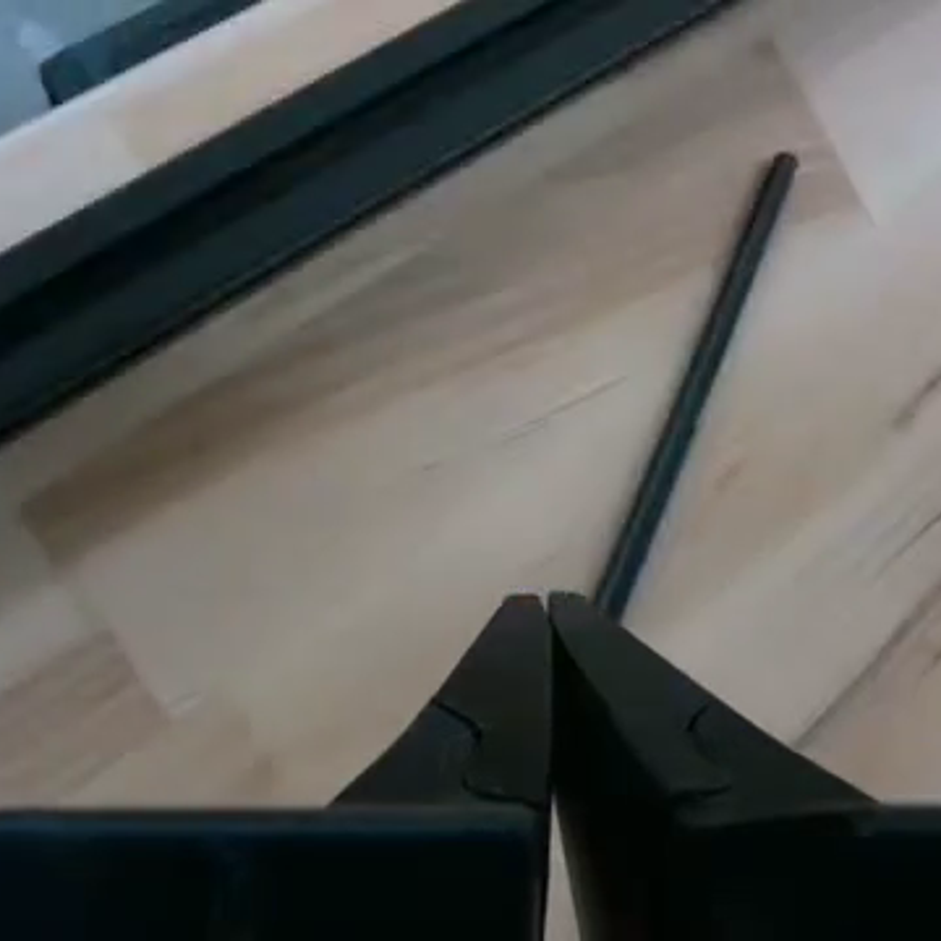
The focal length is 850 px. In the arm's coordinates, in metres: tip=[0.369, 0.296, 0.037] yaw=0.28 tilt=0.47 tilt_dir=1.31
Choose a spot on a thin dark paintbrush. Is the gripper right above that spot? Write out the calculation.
Thin dark paintbrush: pixel (696, 367)
Where the gripper would land: (458, 595)
Error right in the picture: about 0.048 m
Error up in the picture: about 0.043 m
Picture right, in the arm's axes = (cos(yaw), sin(yaw)) = (cos(0.28), sin(0.28)) = (0.961, 0.276)
Picture up, in the arm's axes = (-sin(yaw), cos(yaw)) = (-0.276, 0.961)
Move = error right * picture right + error up * picture up = 0.048 * (0.961, 0.276) + 0.043 * (-0.276, 0.961) = (0.034, 0.055) m
New position = tip + move = (0.369, 0.296) + (0.034, 0.055) = (0.403, 0.351) m
Length of the move = sqrt(0.034^2 + 0.055^2) = 0.065 m
Lined up (within 0.02 m)? 0.065 >= 0.02, so no
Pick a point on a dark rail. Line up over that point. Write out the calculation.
Dark rail: pixel (147, 249)
Where the gripper would land: (458, 595)
Error right in the picture: about -0.052 m
Error up in the picture: about 0.054 m
Picture right, in the arm's axes = (cos(yaw), sin(yaw)) = (cos(0.28), sin(0.28)) = (0.961, 0.276)
Picture up, in the arm's axes = (-sin(yaw), cos(yaw)) = (-0.276, 0.961)
Move = error right * picture right + error up * picture up = -0.052 * (0.961, 0.276) + 0.054 * (-0.276, 0.961) = (-0.065, 0.038) m
New position = tip + move = (0.369, 0.296) + (-0.065, 0.038) = (0.304, 0.334) m
Length of the move = sqrt((-0.065)^2 + 0.038^2) = 0.075 m
Already lined up (within 0.02 m)? 0.075 >= 0.02, so no
